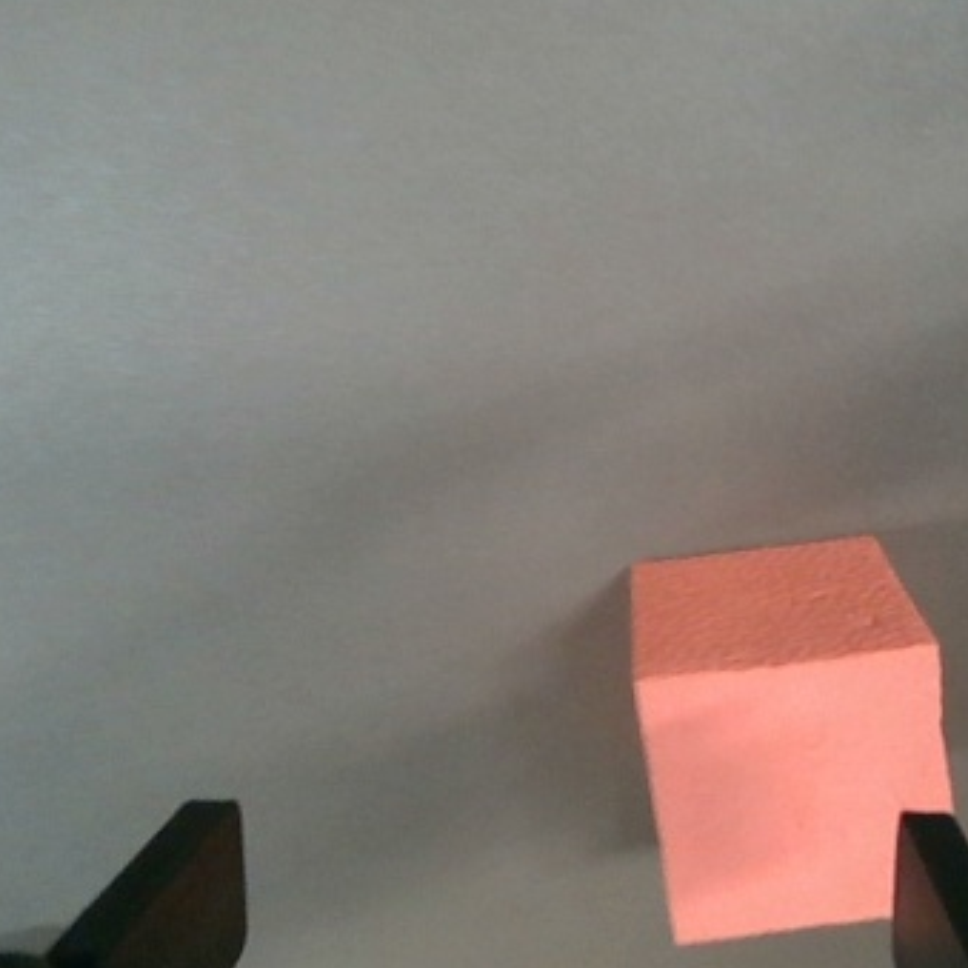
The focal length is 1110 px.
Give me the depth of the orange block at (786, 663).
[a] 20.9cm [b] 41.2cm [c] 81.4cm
[a]
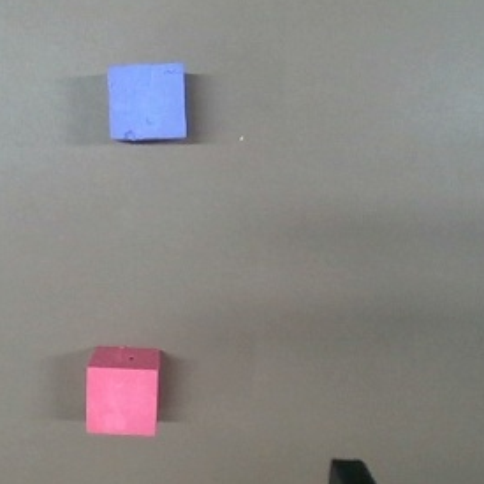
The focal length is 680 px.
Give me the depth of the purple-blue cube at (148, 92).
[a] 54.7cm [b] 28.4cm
[a]
